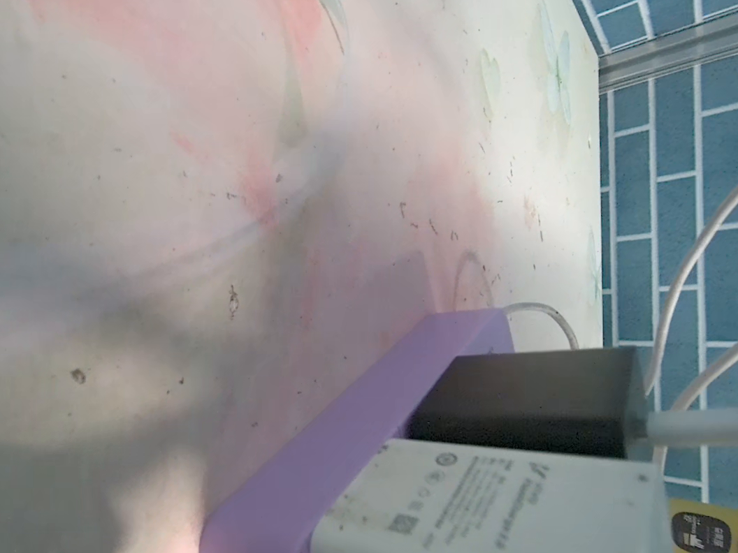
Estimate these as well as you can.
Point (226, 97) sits one hundred twenty-four millimetres from the camera.
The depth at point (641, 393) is one hundred fifty-seven millimetres.
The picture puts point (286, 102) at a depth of one hundred forty-six millimetres.
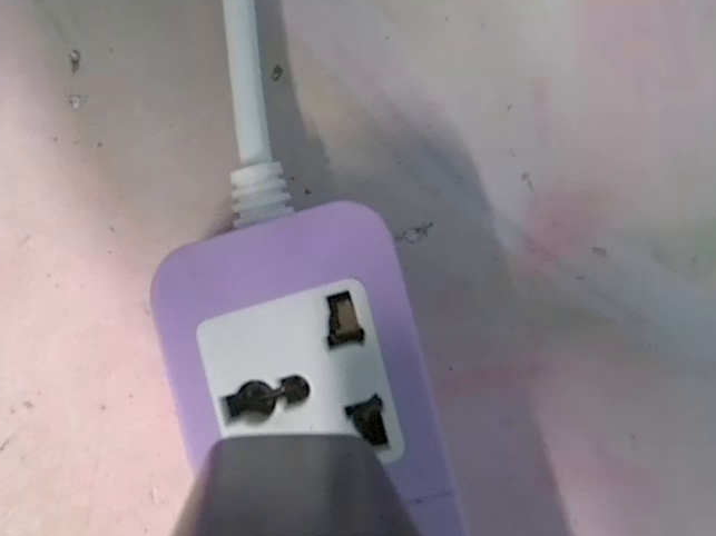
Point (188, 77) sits one hundred seventy-four millimetres from the camera.
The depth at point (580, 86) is one hundred seventy-nine millimetres.
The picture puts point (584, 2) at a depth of one hundred seventy-eight millimetres.
